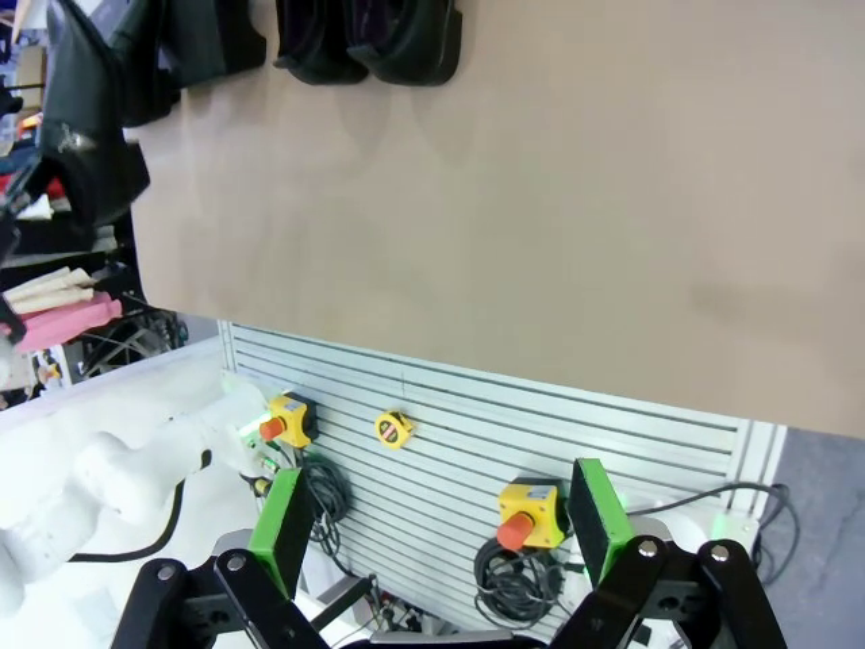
Input: What's the length of the vector from the yellow tape measure located at (395, 429) to the tall shoe located at (100, 168)? I need it in cm. Round it. Leave out the unit.
Output: 56
Input: Width of the yellow tape measure please. I need it in cm. Round it. Leave out the unit.
Output: 6
Input: distance from camera to the yellow tape measure? I need it in cm. Round it. Leave out the unit.
Output: 76
